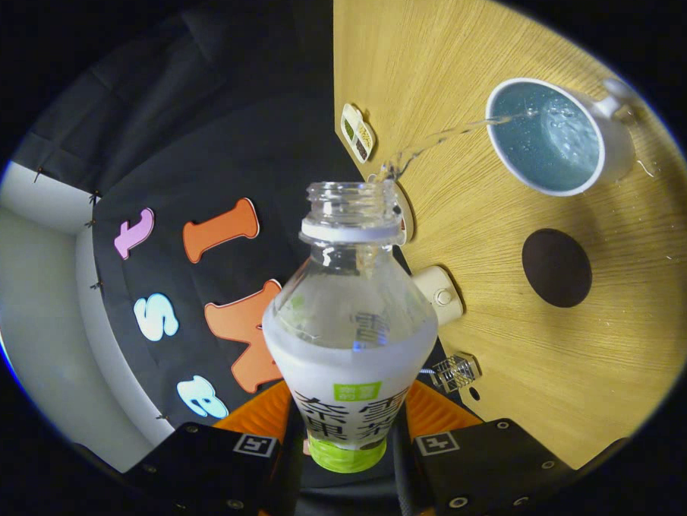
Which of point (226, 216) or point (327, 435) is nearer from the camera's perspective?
point (327, 435)

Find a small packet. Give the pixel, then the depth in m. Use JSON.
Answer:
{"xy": [356, 132], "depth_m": 0.566}

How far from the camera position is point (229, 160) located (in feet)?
2.72

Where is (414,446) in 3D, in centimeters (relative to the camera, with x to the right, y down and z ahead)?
(2.6, 7.7, 6.1)

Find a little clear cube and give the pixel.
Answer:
[455,370]

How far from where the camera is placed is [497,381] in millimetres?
412

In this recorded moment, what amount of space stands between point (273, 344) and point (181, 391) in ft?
3.58

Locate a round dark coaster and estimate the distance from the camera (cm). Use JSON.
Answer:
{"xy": [556, 267], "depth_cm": 20.2}

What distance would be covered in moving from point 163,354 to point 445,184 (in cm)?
113.9

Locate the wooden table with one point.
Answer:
(615,353)

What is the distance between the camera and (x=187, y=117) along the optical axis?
79.7 cm

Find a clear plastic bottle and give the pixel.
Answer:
(350, 323)

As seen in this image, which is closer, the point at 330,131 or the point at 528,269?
the point at 528,269

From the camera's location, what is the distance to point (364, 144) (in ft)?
1.85

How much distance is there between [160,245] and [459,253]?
3.367 feet

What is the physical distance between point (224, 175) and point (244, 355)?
0.74 m

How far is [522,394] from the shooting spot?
31.6cm

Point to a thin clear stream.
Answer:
(440, 139)

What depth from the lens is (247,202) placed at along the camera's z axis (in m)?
0.80

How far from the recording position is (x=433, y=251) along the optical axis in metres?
0.52

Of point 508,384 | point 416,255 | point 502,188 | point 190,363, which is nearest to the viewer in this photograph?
point 502,188

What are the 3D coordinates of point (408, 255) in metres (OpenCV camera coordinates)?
(0.182, -0.009, 0.687)

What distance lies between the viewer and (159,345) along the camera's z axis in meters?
0.75
